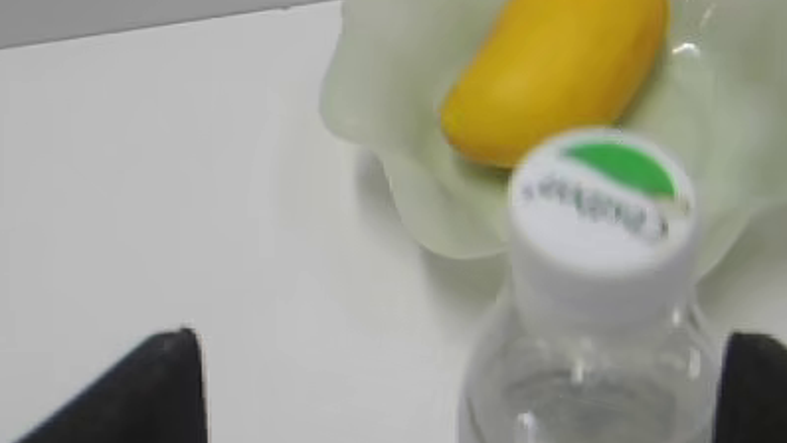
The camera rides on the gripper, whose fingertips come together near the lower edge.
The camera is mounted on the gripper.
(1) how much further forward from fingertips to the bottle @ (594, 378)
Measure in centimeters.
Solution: 5.7
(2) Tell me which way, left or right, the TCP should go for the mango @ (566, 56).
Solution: right
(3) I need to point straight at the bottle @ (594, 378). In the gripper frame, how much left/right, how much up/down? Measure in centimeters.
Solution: 2.7 right and 3.2 down
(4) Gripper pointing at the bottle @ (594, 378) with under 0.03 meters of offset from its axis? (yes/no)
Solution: No
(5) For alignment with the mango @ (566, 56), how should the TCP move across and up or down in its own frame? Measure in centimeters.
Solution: 4.5 right and 2.5 down
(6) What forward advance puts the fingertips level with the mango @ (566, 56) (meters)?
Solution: 0.252
